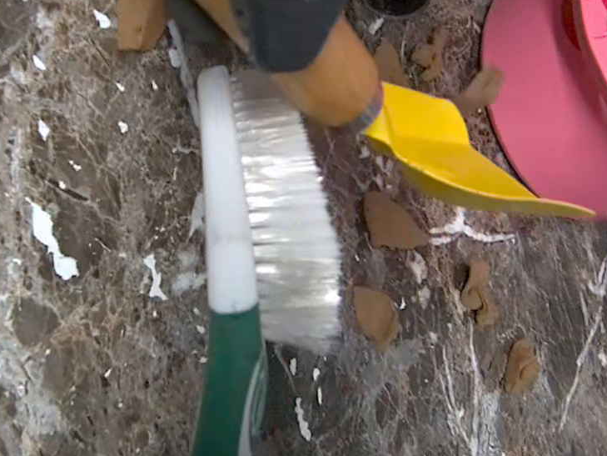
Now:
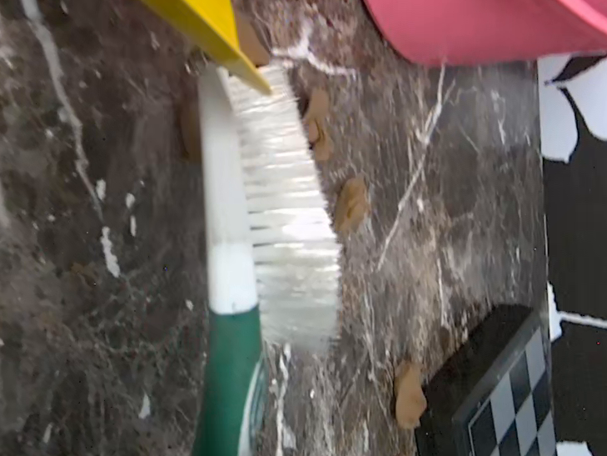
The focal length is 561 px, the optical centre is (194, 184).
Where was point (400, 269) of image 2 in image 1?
[587, 428]
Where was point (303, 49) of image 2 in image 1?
[459, 224]
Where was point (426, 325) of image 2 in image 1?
out of view
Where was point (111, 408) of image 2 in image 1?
out of view
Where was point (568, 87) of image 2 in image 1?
out of view
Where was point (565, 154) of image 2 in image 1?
out of view
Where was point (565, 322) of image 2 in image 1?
out of view
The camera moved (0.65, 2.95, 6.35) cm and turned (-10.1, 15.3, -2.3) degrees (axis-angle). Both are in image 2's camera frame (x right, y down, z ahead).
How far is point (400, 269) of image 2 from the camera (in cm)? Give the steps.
Match in image 1: (587, 428)
Lens distortion: small, but non-square pixels can throw off triangulation
Estimated depth ≈ 34.2 cm
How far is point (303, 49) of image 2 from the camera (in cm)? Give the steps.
Match in image 1: (459, 224)
Lens distortion: small, but non-square pixels can throw off triangulation
Estimated depth ≈ 28.3 cm
